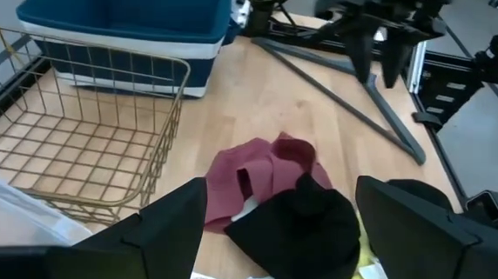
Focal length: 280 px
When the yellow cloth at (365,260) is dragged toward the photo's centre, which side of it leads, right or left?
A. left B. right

A

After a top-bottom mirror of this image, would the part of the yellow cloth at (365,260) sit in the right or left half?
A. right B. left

A

